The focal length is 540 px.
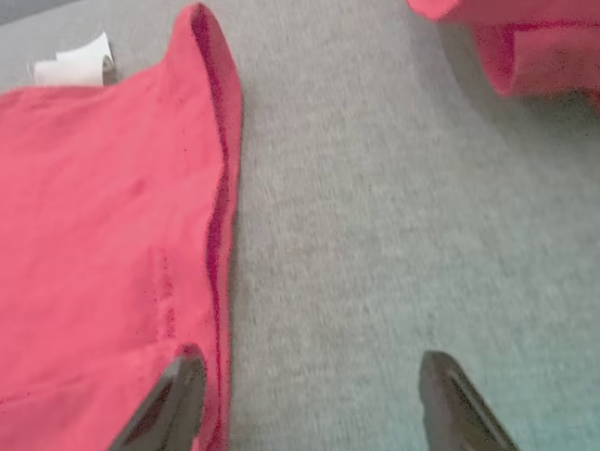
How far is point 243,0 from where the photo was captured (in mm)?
266

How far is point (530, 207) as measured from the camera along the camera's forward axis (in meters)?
0.143

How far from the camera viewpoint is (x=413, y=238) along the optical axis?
14.2 cm

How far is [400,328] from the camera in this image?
125mm

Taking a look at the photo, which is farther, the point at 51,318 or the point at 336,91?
the point at 336,91

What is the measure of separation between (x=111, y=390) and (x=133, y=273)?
0.036 metres

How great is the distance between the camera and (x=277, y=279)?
0.463 feet

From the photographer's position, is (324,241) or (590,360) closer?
(590,360)

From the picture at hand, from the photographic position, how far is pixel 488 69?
0.164 m

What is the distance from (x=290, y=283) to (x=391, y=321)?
0.029 meters

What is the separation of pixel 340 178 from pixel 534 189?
0.054 meters

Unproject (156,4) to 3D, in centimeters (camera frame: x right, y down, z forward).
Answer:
(-7.0, -10.6, 28.5)

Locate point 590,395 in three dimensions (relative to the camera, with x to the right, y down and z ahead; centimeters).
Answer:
(6.1, 3.5, 10.7)

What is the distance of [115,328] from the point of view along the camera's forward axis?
13.7 centimetres

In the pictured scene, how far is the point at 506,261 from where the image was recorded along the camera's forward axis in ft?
0.435

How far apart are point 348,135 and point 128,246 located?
7.6 centimetres

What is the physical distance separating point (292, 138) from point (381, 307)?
0.237ft

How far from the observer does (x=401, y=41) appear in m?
0.208

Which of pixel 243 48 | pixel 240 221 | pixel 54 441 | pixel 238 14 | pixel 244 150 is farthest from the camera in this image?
pixel 238 14

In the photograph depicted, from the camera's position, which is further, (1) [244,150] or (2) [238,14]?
(2) [238,14]

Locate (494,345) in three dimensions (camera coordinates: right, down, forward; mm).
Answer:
(44, 27, 118)

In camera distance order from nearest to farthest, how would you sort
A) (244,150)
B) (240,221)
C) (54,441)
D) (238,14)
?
(54,441)
(240,221)
(244,150)
(238,14)

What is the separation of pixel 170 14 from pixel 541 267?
211 millimetres
